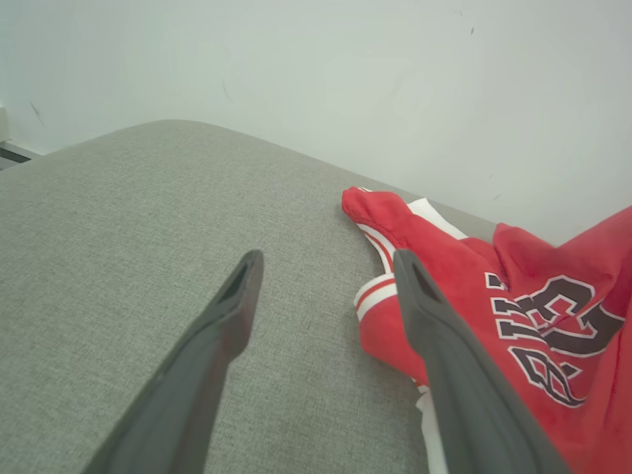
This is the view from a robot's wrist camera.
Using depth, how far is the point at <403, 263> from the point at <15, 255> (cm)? 25.9 cm
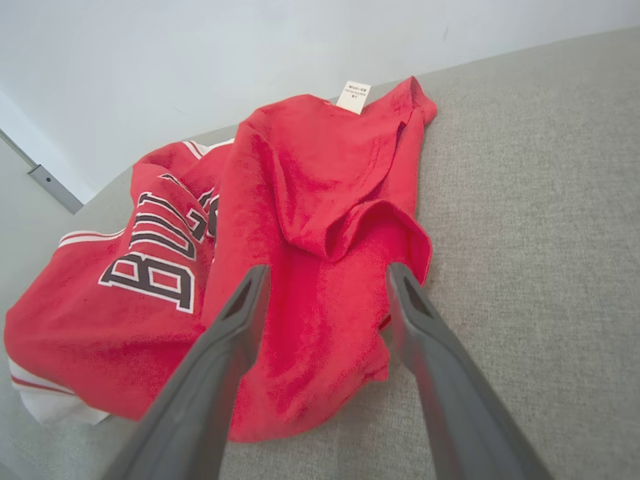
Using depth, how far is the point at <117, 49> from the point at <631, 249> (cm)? 88.8 cm
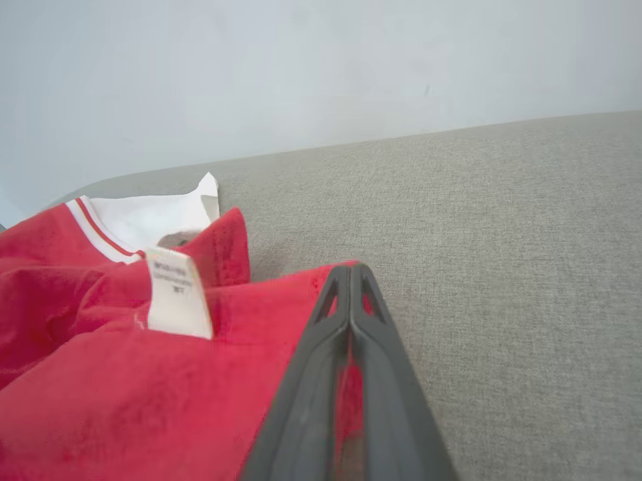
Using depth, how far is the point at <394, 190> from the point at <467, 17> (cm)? 28.1 cm
